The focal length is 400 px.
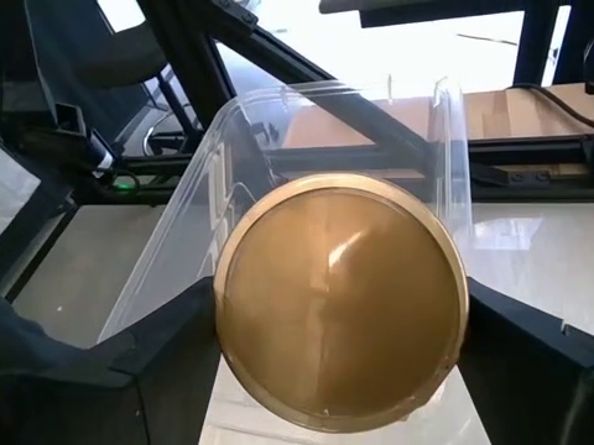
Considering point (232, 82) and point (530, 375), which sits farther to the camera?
point (232, 82)

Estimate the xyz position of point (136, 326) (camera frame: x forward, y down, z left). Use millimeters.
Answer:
(75, 20, 30)

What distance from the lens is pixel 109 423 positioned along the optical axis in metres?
0.052

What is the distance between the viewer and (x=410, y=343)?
89mm

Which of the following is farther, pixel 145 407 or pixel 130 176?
pixel 130 176

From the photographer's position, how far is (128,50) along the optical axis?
1297mm

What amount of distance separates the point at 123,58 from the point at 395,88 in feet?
3.943

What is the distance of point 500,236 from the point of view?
37.7 cm

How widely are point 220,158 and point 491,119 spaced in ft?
1.028

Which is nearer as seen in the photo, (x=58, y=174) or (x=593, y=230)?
(x=593, y=230)

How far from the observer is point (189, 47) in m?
0.335

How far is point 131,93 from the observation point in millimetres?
2173

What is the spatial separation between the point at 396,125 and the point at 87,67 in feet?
4.223

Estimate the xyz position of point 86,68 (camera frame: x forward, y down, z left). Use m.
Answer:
(1.290, -0.496, 0.679)

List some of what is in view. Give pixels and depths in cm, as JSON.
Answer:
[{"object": "round gold-capped jar", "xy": [342, 320], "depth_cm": 9.2}]

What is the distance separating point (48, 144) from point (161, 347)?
0.491 meters

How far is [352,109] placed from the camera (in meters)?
0.346

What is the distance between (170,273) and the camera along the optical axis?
28.6 centimetres
